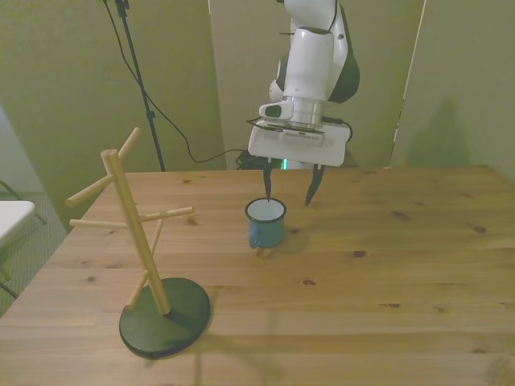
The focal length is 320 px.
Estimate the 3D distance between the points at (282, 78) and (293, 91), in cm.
6.5
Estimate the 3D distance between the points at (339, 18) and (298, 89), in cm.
26.5
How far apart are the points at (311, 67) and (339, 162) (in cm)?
19.3
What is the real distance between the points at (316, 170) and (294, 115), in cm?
12.8
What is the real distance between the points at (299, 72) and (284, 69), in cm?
6.7
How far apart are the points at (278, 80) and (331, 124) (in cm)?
14.5
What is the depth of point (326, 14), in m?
0.730
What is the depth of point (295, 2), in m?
0.742
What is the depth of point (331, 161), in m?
0.652
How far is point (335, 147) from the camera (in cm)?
64.4
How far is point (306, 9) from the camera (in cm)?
74.1
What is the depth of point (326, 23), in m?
0.744
